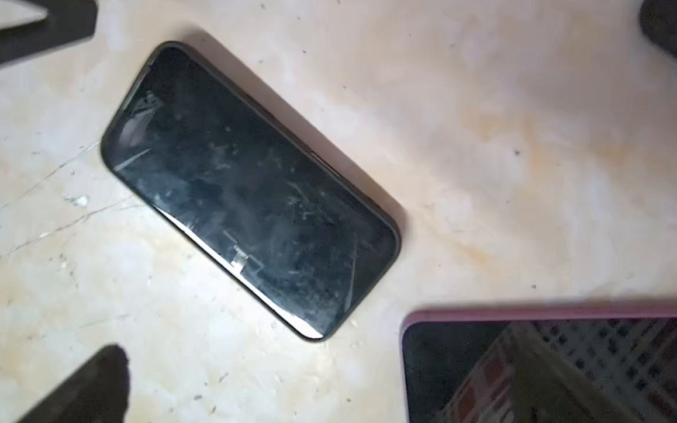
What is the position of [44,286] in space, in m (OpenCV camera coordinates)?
(-0.174, 0.040, 0.230)

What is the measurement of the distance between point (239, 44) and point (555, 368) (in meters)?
0.170

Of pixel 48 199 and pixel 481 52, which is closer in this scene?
pixel 481 52

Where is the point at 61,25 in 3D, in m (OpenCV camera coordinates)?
(-0.099, -0.062, 0.126)

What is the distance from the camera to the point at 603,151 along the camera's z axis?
17.7cm

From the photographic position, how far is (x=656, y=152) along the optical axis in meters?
0.175

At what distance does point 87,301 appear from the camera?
0.229m

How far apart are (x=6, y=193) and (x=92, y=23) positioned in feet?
0.468

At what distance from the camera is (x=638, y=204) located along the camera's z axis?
181mm

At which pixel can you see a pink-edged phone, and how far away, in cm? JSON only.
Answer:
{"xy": [655, 365], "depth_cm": 18.9}

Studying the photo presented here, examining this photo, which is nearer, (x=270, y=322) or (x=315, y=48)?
(x=315, y=48)

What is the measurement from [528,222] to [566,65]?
6.8cm

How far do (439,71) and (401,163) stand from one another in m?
0.043

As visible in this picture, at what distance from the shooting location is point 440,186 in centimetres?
18.9

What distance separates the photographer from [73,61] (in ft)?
0.637

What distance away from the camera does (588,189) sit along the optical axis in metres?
0.182

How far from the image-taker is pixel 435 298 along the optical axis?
20.4cm
